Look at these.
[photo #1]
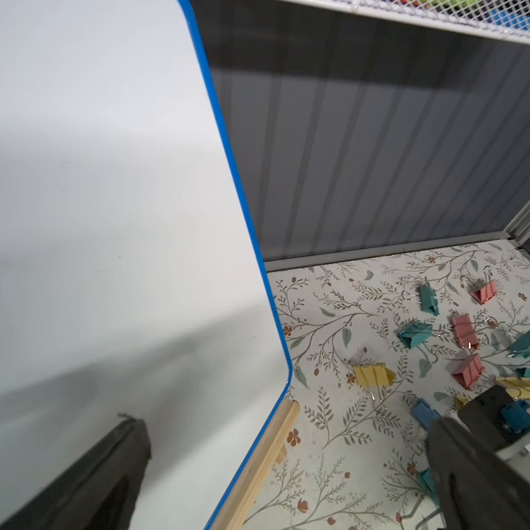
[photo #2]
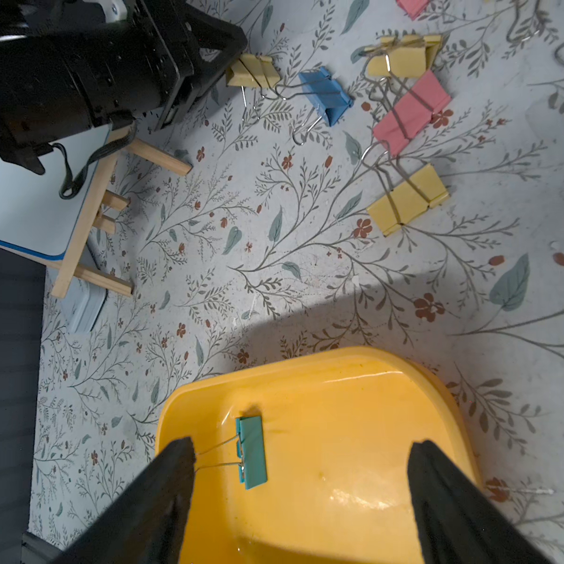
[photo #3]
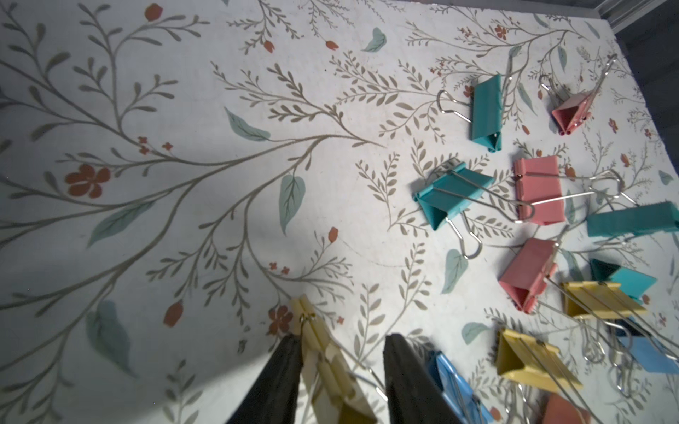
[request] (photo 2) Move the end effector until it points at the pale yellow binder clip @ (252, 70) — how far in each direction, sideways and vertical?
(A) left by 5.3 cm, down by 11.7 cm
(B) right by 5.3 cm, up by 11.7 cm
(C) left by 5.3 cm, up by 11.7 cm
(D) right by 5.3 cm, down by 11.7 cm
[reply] (C) left by 5.3 cm, up by 11.7 cm
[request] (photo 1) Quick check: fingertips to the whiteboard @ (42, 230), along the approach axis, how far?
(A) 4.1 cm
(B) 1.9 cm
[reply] (A) 4.1 cm
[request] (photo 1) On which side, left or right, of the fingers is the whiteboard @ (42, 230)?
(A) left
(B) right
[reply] (A) left
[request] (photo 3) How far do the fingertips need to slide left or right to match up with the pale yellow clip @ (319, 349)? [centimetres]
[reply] Left by 0.7 cm.
